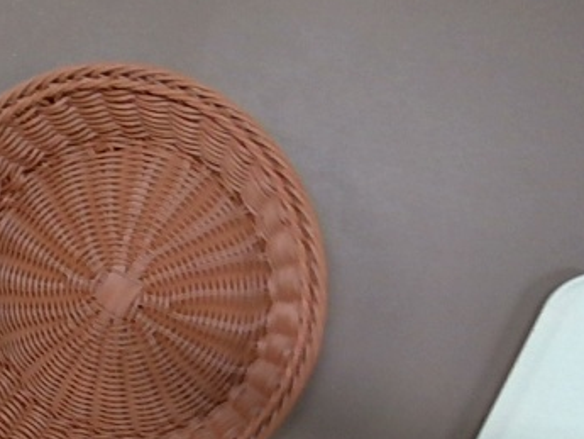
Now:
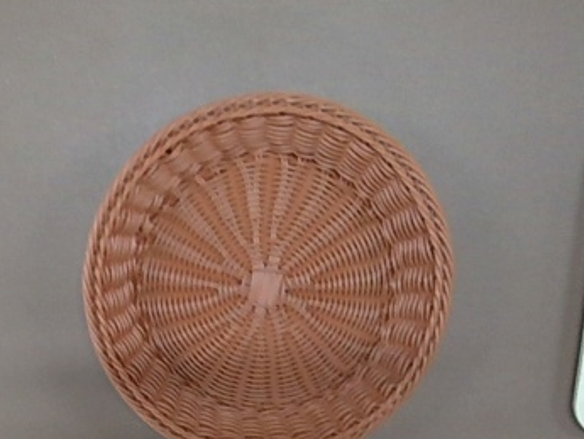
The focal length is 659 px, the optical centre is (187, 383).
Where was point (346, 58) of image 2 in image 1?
[296, 73]
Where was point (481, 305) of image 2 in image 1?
[353, 407]
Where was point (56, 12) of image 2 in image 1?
out of view
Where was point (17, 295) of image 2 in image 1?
out of view
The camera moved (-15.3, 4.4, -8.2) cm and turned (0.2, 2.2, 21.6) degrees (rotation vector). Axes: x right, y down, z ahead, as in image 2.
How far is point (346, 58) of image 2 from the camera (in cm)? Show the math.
Same point in image 1: (296, 73)
Lens distortion: small
With the camera's turn undone = (296, 73) rotated by (-0.2, -2.2, -21.6) degrees = (150, 63)
Shift in x = 150 - 346 = -196 px
Pixels from centre = 150 - 187 = -37 px
Depth = (focal length * move right - pixels from centre * move ahead) / shift = (659 * (-15.3) - (-37) * (-8.2)) / (-196) = (-10082.7 - 303.4) / (-196) = -10386.1 / (-196) = 53.0 cm
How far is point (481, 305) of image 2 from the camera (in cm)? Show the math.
Same point in image 1: (353, 407)
Lens distortion: small
With the camera's turn undone = (353, 407) rotated by (-0.2, -2.2, -21.6) degrees = (325, 351)
Shift in x = 325 - 481 = -156 px
Pixels from centre = 325 - 187 = 138 px
Depth = (focal length * move right - pixels from centre * move ahead) / shift = (659 * (-15.3) - 138 * (-8.2)) / (-156) = (-10082.7 - (-1131.6)) / (-156) = -8951.1 / (-156) = 57.4 cm
